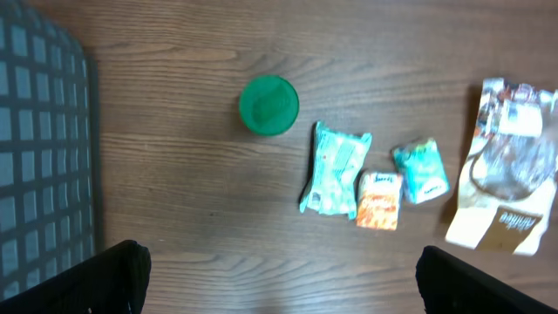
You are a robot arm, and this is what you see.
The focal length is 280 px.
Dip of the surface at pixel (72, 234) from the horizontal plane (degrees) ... 83
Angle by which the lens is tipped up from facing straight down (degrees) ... 4
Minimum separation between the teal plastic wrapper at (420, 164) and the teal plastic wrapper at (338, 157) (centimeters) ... 3.9
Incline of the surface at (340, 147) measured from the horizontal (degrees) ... 18
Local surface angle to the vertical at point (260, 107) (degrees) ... 86
